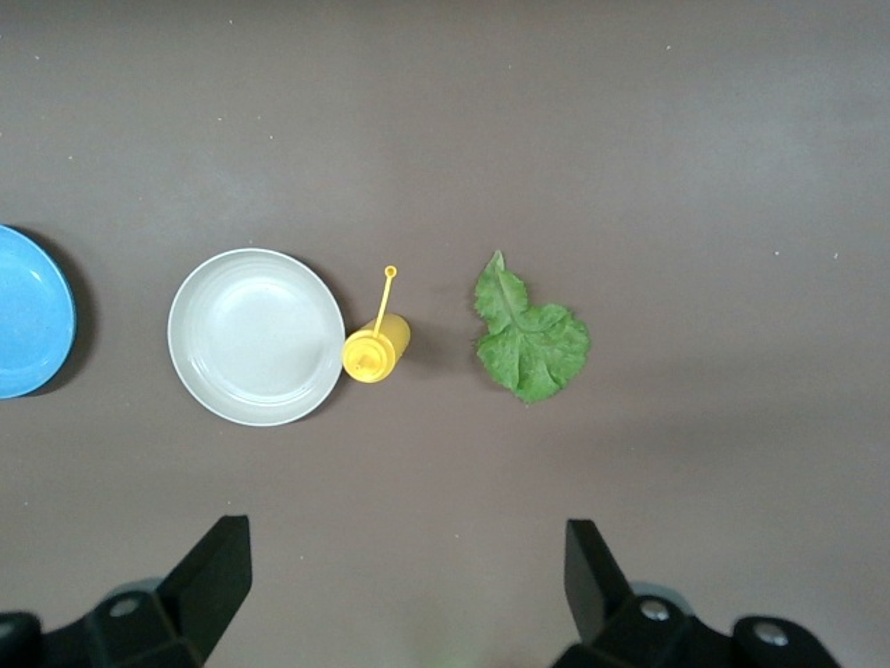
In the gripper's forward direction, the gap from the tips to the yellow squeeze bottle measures 29.9 centimeters.
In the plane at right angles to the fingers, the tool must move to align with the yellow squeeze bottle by 5.1 centimeters to the left and 1.2 centimeters up.
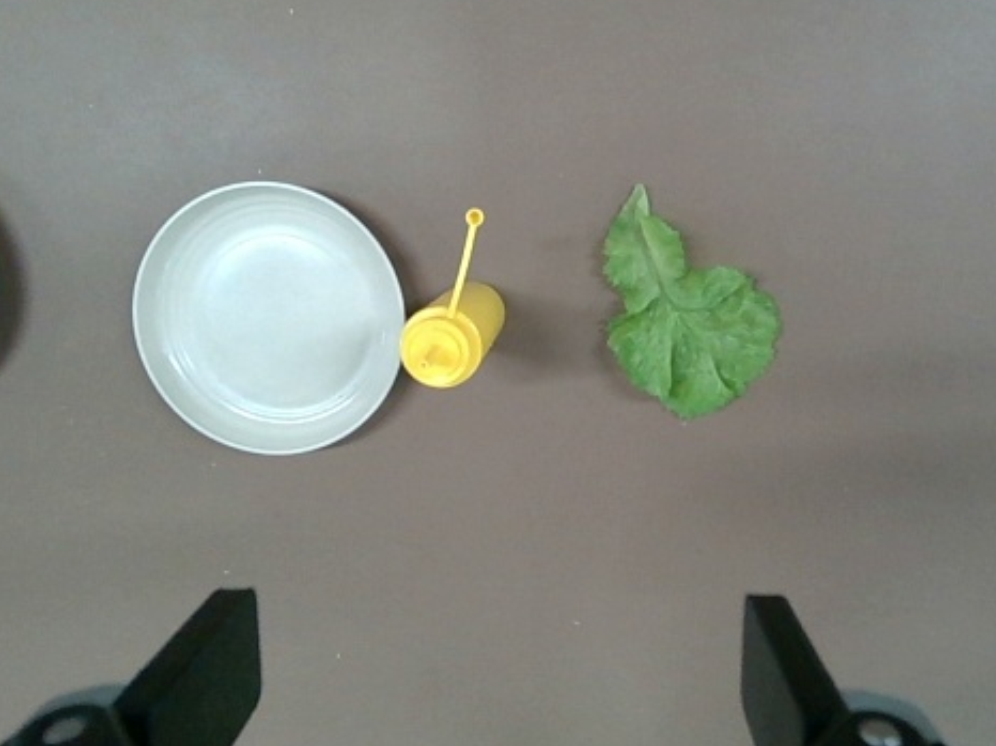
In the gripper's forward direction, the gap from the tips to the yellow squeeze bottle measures 29.9 centimeters.
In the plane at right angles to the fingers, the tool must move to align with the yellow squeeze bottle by 5.2 centimeters to the left and 1.0 centimeters up.
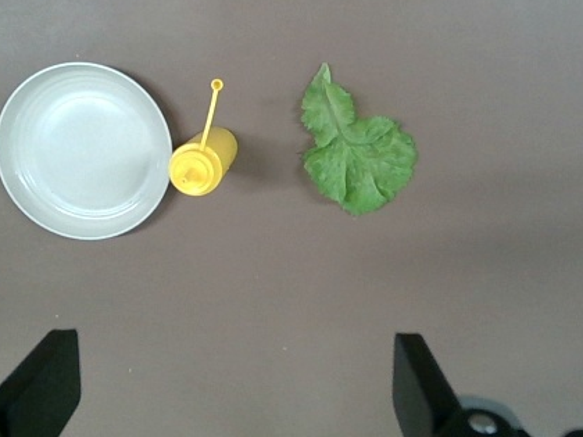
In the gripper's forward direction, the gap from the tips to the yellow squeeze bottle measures 29.8 centimeters.
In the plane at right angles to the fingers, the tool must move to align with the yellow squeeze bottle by 5.1 centimeters to the left and 1.5 centimeters up.
